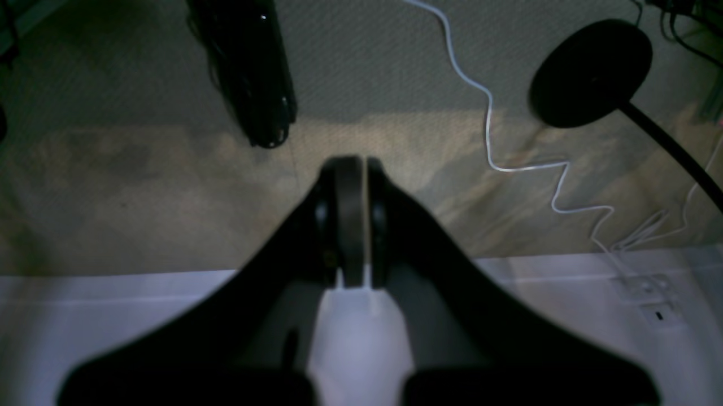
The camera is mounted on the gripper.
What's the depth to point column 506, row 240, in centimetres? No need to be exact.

106

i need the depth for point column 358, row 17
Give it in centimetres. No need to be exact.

52

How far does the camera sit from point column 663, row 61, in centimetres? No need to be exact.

61

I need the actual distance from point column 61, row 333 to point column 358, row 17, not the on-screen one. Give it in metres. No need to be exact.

1.24

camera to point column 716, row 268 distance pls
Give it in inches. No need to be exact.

45

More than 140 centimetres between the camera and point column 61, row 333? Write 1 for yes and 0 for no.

0

